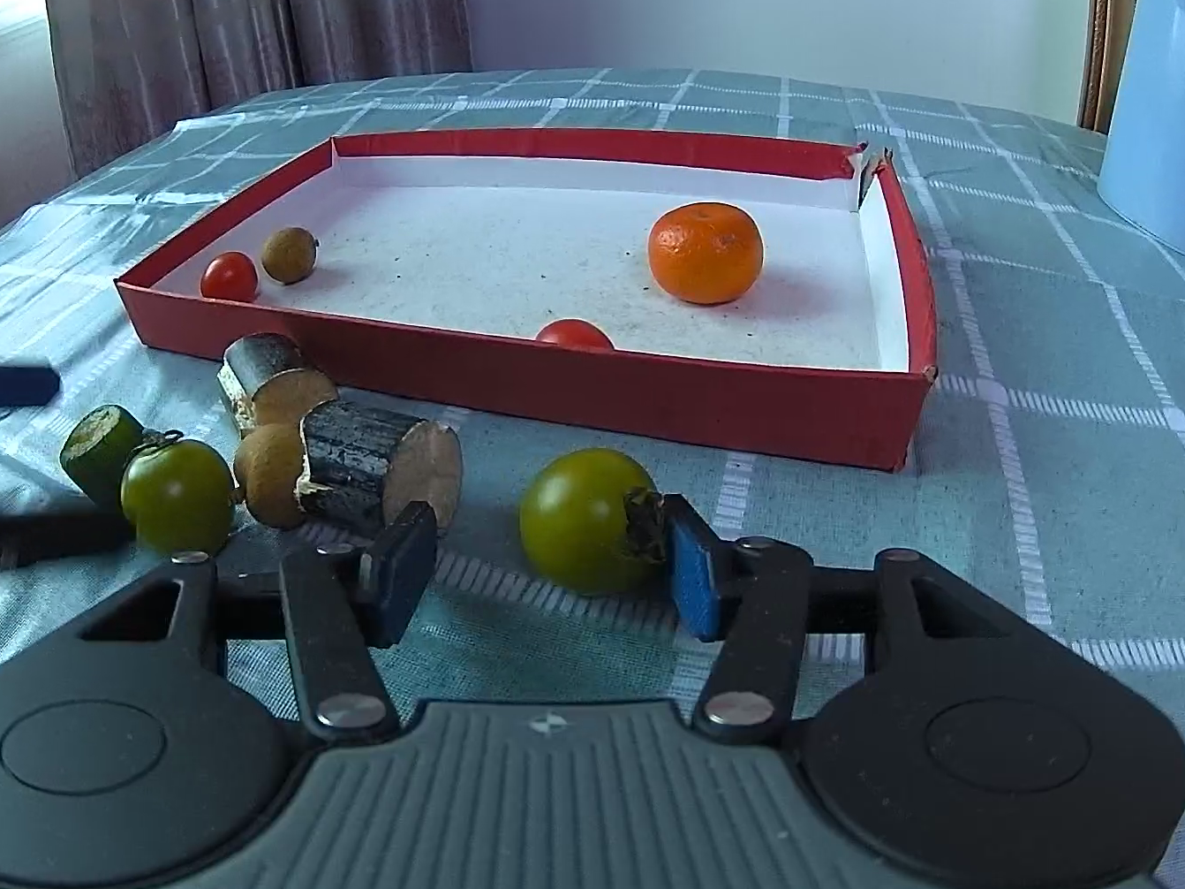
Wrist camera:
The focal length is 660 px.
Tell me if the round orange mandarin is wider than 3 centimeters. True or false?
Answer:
True.
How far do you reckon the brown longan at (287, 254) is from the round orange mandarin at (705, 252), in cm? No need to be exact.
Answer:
About 19 centimeters.
